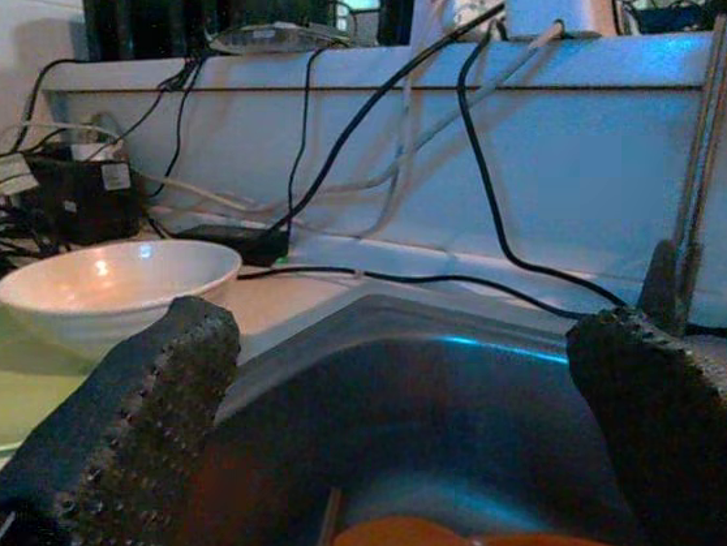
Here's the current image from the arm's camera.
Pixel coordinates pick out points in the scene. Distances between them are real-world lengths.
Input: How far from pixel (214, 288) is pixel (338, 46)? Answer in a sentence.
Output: The 3D distance between pixel (338, 46) and pixel (214, 288) comes to 32.6 centimeters.
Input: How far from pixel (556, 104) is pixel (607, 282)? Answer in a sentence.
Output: The 3D distance between pixel (607, 282) and pixel (556, 104) comes to 15.7 centimeters.
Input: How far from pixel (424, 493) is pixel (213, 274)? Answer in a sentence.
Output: The 3D distance between pixel (213, 274) and pixel (424, 493) comes to 26.5 centimeters.
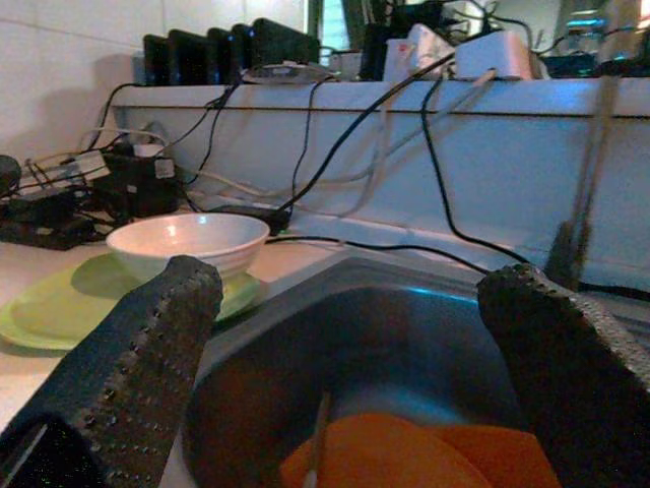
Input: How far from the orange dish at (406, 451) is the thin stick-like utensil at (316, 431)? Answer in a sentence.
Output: The 3D distance between the thin stick-like utensil at (316, 431) and the orange dish at (406, 451) comes to 10.7 centimeters.
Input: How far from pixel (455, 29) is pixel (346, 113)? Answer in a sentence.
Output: The 3D distance between pixel (346, 113) and pixel (455, 29) comes to 18.0 centimeters.
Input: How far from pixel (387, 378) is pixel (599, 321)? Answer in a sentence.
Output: The 3D distance between pixel (599, 321) and pixel (387, 378) comes to 46.8 centimeters.
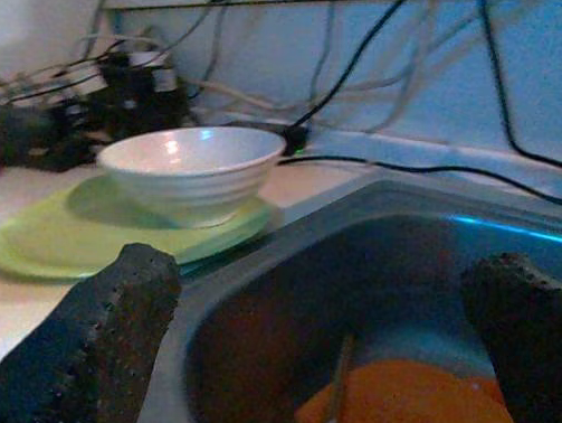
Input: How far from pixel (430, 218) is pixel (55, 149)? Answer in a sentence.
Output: The 3D distance between pixel (55, 149) and pixel (430, 218) comes to 46.6 centimeters.
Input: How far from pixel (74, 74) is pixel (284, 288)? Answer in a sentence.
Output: The 3D distance between pixel (284, 288) and pixel (74, 74) comes to 55.5 centimeters.
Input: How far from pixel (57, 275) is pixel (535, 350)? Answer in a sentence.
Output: The 3D distance between pixel (535, 350) and pixel (57, 275) comes to 30.9 centimeters.
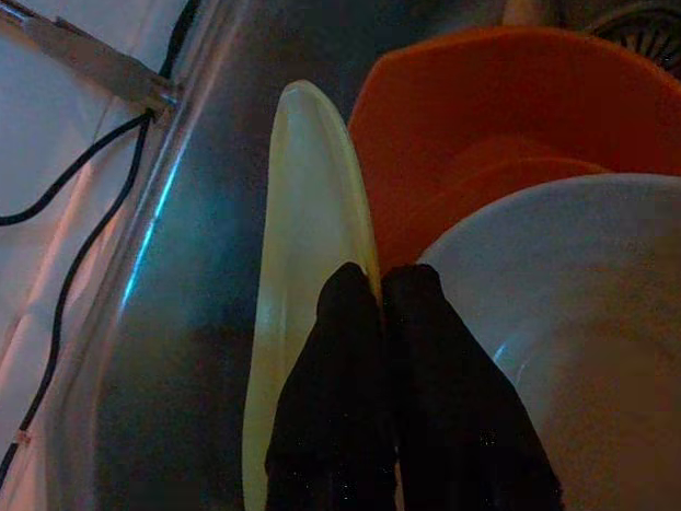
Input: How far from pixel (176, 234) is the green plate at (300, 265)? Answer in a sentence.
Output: The 3D distance between the green plate at (300, 265) and pixel (176, 234) comes to 15.7 centimeters.
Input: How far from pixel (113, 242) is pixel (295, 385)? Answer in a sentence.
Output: The 3D distance between pixel (295, 385) and pixel (113, 242) comes to 34.5 centimeters.
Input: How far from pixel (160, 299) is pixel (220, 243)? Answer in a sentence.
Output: The 3D distance between pixel (220, 243) and pixel (160, 299) comes to 5.8 centimeters.
